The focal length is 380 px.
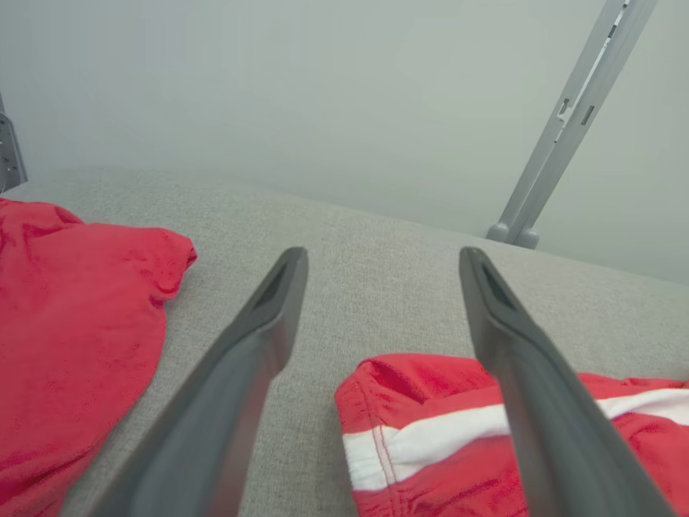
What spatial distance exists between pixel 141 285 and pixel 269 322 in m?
0.195

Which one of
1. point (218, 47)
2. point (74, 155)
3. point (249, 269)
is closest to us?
point (249, 269)

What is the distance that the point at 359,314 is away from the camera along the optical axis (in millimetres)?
296

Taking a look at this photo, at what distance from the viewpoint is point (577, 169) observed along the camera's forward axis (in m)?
0.687

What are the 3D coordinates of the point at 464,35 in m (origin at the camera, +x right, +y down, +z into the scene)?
(0.190, -0.355, 0.572)

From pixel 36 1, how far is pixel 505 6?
743 millimetres

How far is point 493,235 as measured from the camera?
0.782 meters

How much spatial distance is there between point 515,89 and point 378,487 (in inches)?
25.74

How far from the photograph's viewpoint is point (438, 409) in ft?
0.589

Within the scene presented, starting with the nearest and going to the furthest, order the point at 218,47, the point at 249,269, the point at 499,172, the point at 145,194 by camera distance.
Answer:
the point at 249,269, the point at 145,194, the point at 218,47, the point at 499,172

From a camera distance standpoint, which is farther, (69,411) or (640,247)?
(640,247)

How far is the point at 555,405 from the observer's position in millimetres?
63

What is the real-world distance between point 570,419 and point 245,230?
0.330 meters

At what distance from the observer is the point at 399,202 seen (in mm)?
765

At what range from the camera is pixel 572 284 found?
15.81 inches

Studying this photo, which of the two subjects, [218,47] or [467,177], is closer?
[218,47]

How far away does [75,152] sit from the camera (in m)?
0.763

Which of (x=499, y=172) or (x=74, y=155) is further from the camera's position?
(x=74, y=155)

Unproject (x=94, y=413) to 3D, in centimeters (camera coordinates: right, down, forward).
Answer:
(-12.4, 7.7, 19.8)

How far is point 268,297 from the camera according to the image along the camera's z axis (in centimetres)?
8.9

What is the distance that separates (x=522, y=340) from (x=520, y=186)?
2.406 ft

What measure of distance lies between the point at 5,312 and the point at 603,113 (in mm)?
809

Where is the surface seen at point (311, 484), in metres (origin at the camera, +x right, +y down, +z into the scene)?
(-0.017, 0.116, 0.202)
